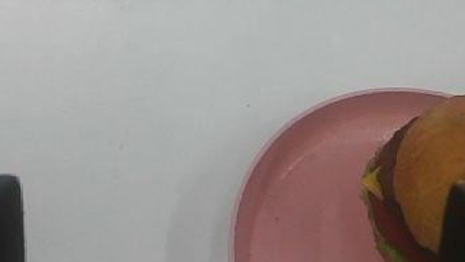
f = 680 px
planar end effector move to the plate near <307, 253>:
Right by 1.6in / down by 6.1in
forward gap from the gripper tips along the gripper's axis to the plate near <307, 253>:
7.7in
